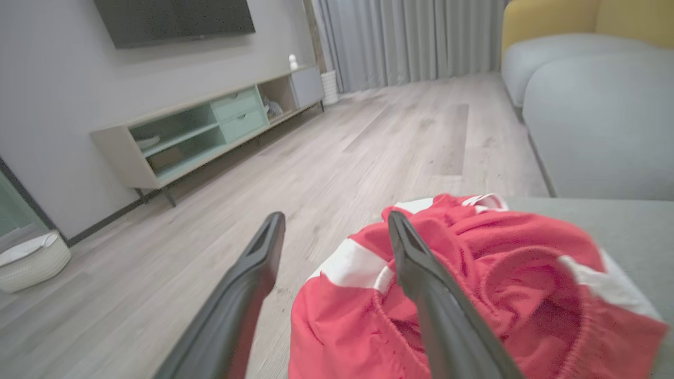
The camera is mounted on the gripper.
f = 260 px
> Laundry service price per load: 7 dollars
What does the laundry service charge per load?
The laundry service charges 7 dollars per load.
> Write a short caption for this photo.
Gripper over crumpled fabric indoors
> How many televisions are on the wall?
There is one television on the wall.
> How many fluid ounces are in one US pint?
There are 16 US fluid ounces in one US pint.
> Compare the depth of the point at <65, 150> and the point at <172, 23>; which is closer to the camera? Return JSON.
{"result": "point at <65, 150>"}
> How far off is the low cabinet seen at <199, 131> from whoever took this picture, in feet? Return JSON.
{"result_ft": 5.5}
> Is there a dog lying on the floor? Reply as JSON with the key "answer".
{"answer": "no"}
